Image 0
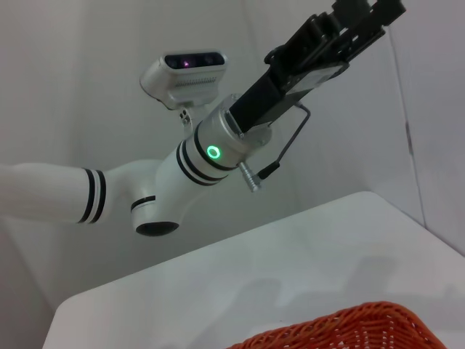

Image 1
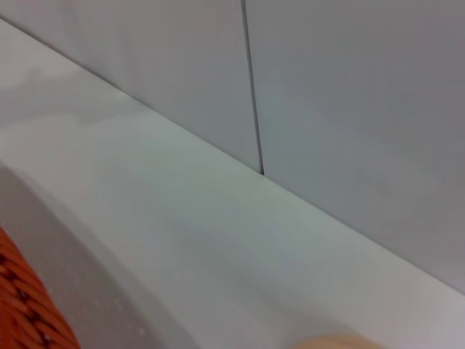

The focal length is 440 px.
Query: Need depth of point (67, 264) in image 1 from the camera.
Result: 30.2 cm
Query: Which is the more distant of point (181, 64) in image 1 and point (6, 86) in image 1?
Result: point (6, 86) in image 1
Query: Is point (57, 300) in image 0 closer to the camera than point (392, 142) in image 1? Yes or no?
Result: no
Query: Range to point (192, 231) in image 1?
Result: 30.6 cm
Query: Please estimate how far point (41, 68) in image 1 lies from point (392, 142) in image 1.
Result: 38.1 cm
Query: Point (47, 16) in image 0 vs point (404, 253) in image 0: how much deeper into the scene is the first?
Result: 11.0 cm
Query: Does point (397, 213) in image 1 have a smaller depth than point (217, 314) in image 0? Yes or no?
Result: yes
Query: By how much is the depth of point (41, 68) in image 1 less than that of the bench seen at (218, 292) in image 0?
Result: 21.9 cm
